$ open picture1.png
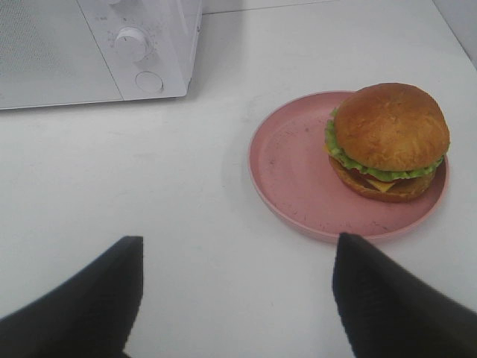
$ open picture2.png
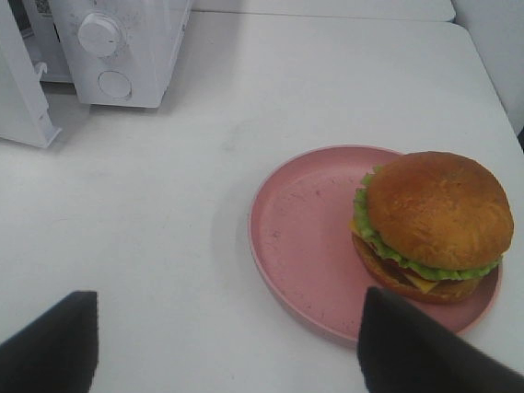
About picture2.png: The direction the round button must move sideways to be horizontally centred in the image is right.
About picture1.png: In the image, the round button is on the left.
